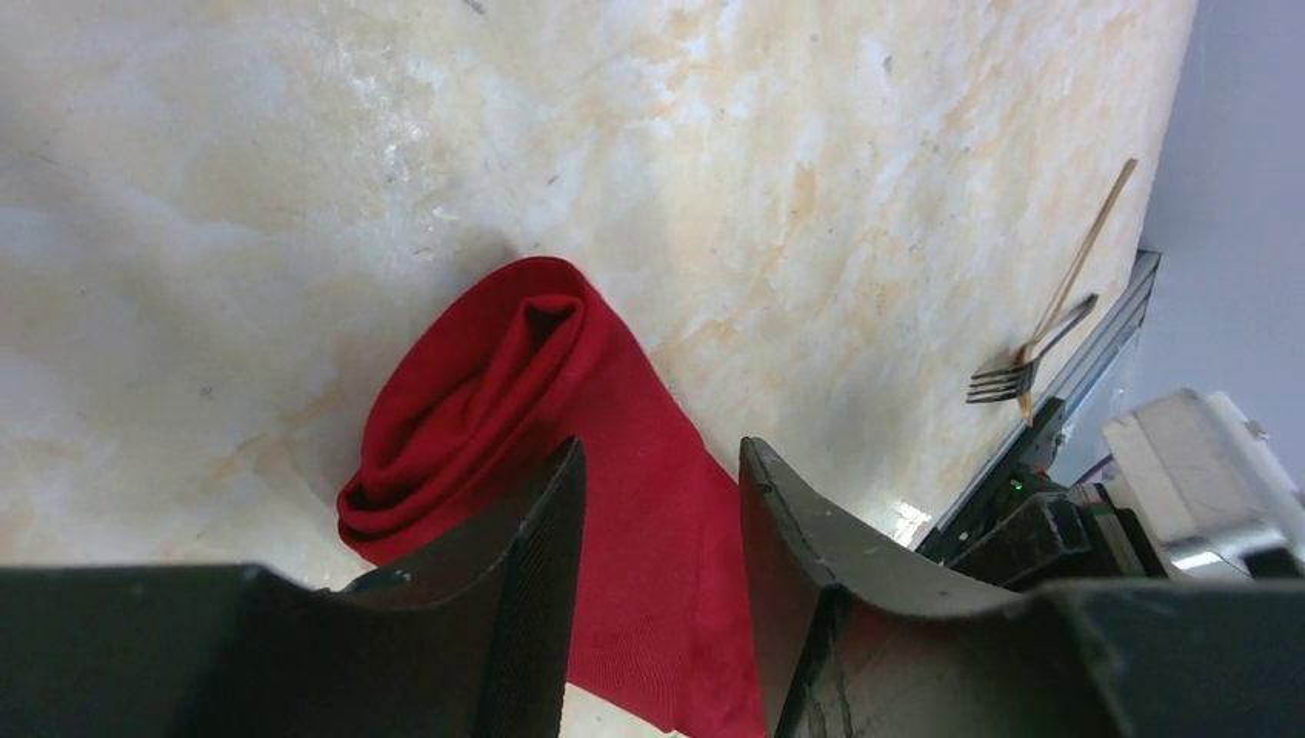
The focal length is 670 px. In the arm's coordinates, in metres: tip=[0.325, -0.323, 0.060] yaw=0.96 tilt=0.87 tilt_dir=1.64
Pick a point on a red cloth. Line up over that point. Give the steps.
Red cloth: pixel (528, 372)
Going straight down, the gripper lands at: (587, 415)
Gap right in the picture ≈ -0.018 m
Gap up in the picture ≈ 0.017 m
Picture right, in the arm's axes = (cos(yaw), sin(yaw)) = (cos(0.96), sin(0.96)) = (0.574, 0.819)
Picture up, in the arm's axes = (-sin(yaw), cos(yaw)) = (-0.819, 0.574)
Move = gap right × picture right + gap up × picture up = -0.018 × (0.574, 0.819) + 0.017 × (-0.819, 0.574) = (-0.024, -0.005) m
Target = tip + move = (0.325, -0.323) + (-0.024, -0.005) = (0.301, -0.328) m
Length of the move = √((-0.024)² + (-0.005)²) = 0.025 m
Already lined up (within 0.02 m)? 0.025 ≥ 0.02, so no
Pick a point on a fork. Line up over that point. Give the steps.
Fork: pixel (999, 385)
Going straight down, the gripper lands at: (587, 415)
Gap right in the picture ≈ 0.314 m
Gap up in the picture ≈ -0.082 m (measured parallel to the ground, though from here the point appears above the landing spot)
Picture right, in the arm's axes = (cos(yaw), sin(yaw)) = (cos(0.96), sin(0.96)) = (0.574, 0.819)
Picture up, in the arm's axes = (-sin(yaw), cos(yaw)) = (-0.819, 0.574)
Move = gap right × picture right + gap up × picture up = 0.314 × (0.574, 0.819) + (-0.082) × (-0.819, 0.574) = (0.247, 0.210) m
Target = tip + move = (0.325, -0.323) + (0.247, 0.210) = (0.572, -0.113) m
Length of the move = √(0.247² + 0.210²) = 0.324 m
Already lined up (within 0.02 m)? 0.324 ≥ 0.02, so no
